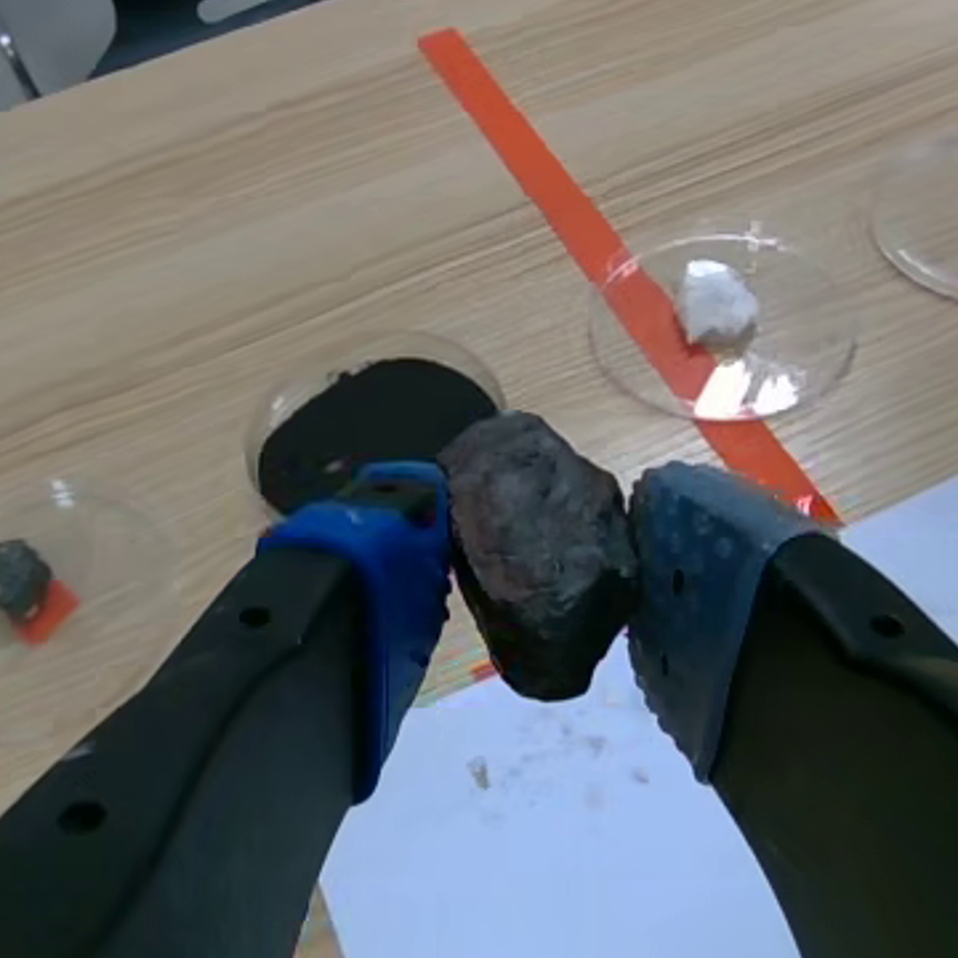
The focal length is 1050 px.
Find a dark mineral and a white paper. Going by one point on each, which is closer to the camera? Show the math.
Dark mineral: pixel (546, 560), depth ≈ 12.8 cm
White paper: pixel (570, 948), depth ≈ 25.9 cm
Comparison: 12.8 < 25.9
Closer: dark mineral
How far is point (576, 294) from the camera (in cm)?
39.0
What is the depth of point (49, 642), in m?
0.331
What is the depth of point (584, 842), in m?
0.274
